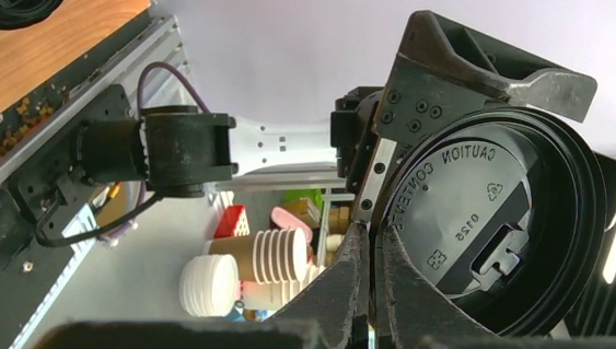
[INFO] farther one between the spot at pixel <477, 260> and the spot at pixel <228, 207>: the spot at pixel <228, 207>
